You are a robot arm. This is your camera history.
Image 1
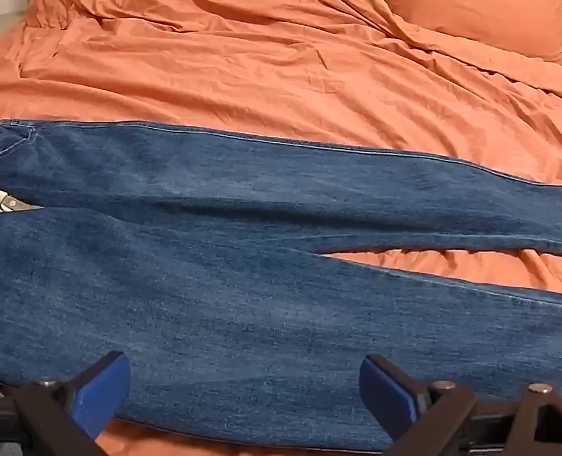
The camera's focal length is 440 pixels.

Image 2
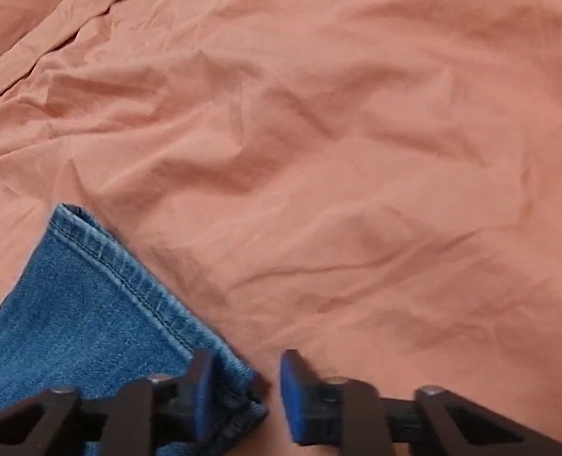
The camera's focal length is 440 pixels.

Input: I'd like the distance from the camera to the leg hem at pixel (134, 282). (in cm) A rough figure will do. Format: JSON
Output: {"value_cm": 20}
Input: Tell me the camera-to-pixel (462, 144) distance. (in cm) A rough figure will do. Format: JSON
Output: {"value_cm": 17}
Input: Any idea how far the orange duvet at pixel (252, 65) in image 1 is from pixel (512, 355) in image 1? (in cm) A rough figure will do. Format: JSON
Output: {"value_cm": 66}
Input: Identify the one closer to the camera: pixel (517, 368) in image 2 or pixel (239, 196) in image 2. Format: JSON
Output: {"value": "pixel (517, 368) in image 2"}
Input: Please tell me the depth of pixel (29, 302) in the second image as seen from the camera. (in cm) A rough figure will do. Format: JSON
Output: {"value_cm": 22}
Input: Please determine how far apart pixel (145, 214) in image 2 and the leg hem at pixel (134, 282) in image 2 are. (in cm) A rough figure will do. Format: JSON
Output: {"value_cm": 5}
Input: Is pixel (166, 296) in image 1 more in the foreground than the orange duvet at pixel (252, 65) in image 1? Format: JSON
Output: {"value": true}
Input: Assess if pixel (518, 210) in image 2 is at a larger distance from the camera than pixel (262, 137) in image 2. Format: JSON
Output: {"value": false}
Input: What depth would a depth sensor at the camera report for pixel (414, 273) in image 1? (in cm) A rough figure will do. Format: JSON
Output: {"value_cm": 42}
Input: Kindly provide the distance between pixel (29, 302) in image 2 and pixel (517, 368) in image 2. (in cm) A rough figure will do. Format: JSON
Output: {"value_cm": 24}
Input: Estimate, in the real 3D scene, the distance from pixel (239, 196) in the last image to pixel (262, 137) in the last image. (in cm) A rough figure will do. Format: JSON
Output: {"value_cm": 3}
